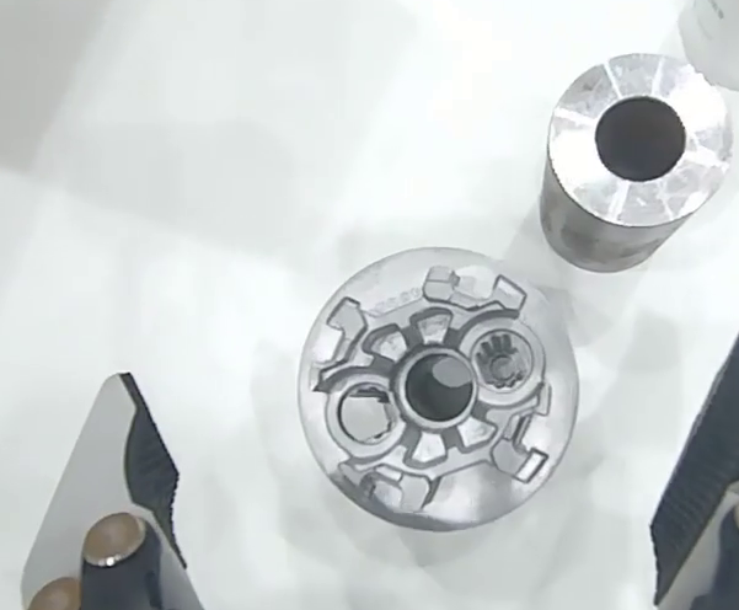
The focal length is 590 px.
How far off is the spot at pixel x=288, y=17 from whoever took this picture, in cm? Roughly 20.6 cm.
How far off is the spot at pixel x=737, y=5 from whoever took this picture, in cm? Roughly 12.9 cm.
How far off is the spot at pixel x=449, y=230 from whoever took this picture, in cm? Roughly 18.5 cm.
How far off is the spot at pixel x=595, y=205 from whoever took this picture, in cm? Roughly 11.9 cm.
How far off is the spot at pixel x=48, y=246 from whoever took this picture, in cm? Roughly 22.2 cm.
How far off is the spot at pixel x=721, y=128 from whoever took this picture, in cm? Roughly 11.2 cm.
